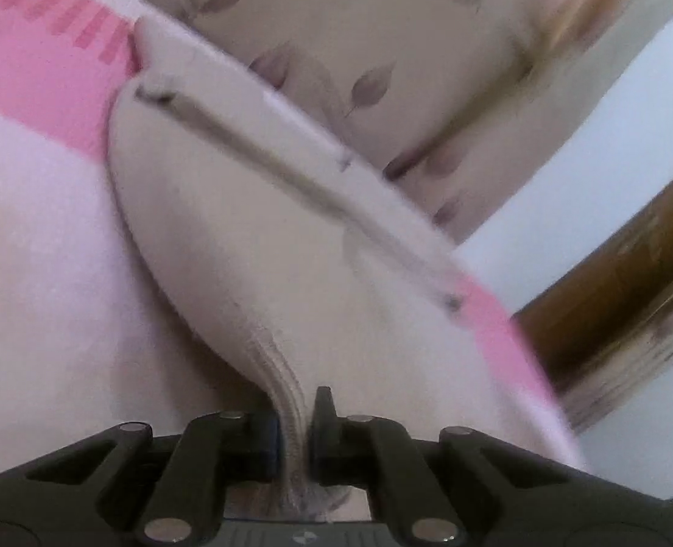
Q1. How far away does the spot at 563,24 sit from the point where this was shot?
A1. 60.6 centimeters

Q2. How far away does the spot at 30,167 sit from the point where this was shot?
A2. 16.8 centimeters

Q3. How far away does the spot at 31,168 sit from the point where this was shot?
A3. 17.0 centimeters

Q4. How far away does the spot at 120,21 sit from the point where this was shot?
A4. 37.6 centimeters

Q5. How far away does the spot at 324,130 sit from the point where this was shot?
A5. 70.3 centimeters

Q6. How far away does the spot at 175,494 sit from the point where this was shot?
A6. 6.5 centimeters

